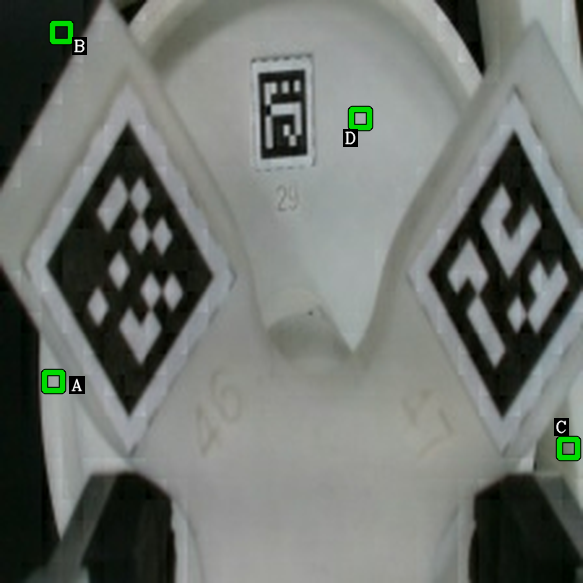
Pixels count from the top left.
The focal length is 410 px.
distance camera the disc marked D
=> Roughly 17.2 centimeters.
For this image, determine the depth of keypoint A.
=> Roughly 15.7 centimeters.
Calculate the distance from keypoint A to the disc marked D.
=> Roughly 13.5 centimeters.
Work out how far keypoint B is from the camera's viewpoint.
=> Roughly 17.4 centimeters.
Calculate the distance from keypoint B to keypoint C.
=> Roughly 23.2 centimeters.
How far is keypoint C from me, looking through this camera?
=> Roughly 16.8 centimeters.
